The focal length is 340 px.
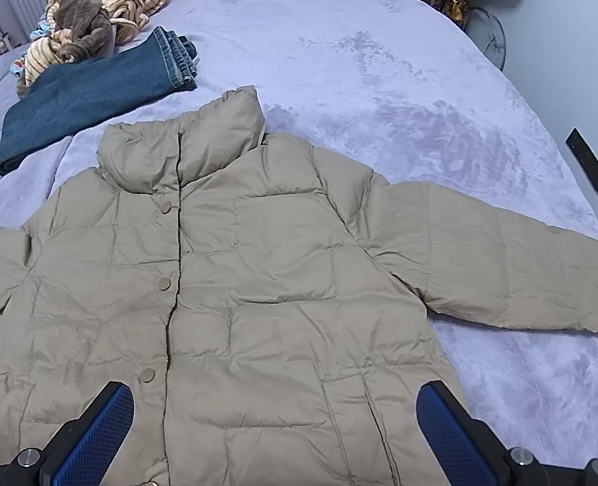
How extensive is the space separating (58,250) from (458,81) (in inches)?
29.04

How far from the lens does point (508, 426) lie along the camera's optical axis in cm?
25.6

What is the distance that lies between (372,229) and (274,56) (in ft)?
1.531

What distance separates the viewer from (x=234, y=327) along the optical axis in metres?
0.297

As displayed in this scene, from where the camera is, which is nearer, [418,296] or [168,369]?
[168,369]

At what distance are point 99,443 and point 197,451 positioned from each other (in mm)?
187

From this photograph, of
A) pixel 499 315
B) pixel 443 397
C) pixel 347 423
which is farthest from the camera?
pixel 499 315

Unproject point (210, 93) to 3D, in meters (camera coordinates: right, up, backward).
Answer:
(-0.146, 0.265, -0.534)

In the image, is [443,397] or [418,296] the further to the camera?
[418,296]

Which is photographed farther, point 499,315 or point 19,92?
point 19,92

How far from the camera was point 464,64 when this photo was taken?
59.9 centimetres

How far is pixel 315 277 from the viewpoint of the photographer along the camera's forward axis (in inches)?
12.86

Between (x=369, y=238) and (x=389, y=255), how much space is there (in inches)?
1.08

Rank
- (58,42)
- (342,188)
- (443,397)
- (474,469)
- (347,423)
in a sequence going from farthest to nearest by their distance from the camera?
(58,42) > (342,188) > (347,423) > (443,397) > (474,469)

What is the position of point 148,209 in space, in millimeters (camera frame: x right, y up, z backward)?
(-181, 44, -381)

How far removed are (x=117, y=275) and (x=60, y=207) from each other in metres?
0.154

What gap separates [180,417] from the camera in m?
0.237

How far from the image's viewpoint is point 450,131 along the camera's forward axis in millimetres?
478

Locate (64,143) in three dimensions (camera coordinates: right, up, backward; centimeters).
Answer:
(-41.3, 19.7, -48.3)

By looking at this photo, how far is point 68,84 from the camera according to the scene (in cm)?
53.1

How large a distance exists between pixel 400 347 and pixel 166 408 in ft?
0.701

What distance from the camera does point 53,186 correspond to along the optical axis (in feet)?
1.438

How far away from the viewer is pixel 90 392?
0.238 meters
